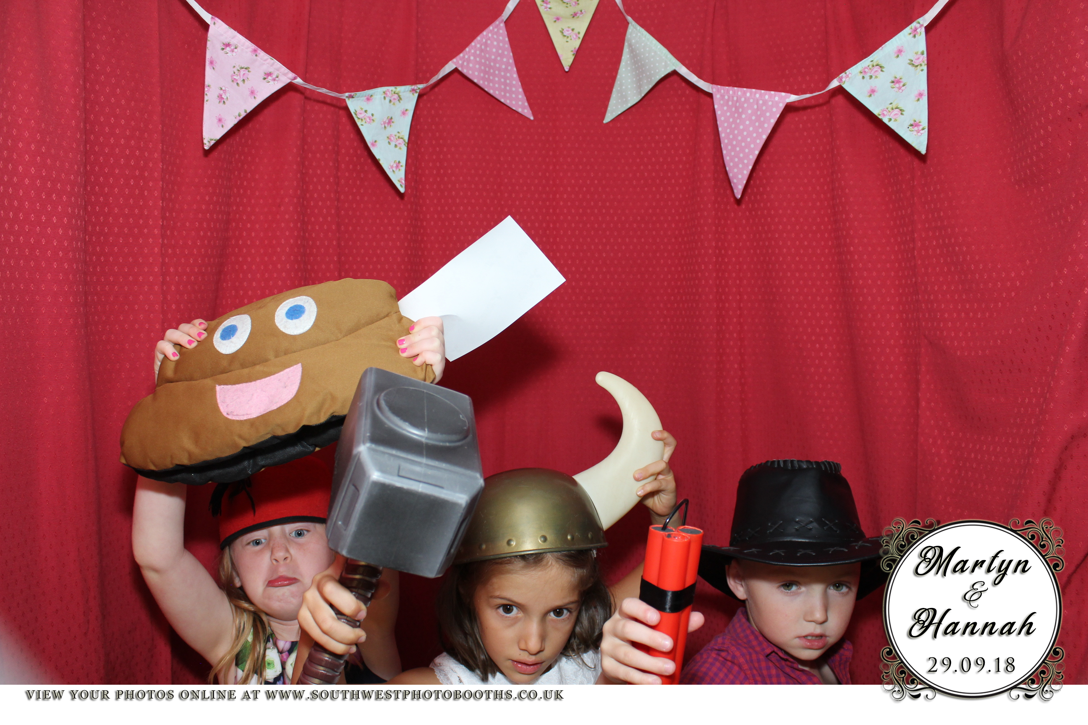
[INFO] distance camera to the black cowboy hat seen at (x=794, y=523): 1.31 metres
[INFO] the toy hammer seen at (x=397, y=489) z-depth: 0.80 metres
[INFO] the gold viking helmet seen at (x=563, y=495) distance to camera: 1.26 metres
